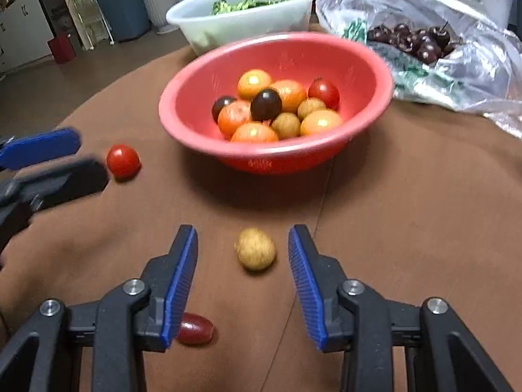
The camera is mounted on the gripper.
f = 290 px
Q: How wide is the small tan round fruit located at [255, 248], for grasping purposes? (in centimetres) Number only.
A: 2.6
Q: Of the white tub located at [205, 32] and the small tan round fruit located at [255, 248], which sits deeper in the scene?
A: white tub
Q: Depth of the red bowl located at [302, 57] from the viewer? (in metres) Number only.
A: 0.297
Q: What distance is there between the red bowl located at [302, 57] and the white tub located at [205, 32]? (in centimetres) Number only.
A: 13.2
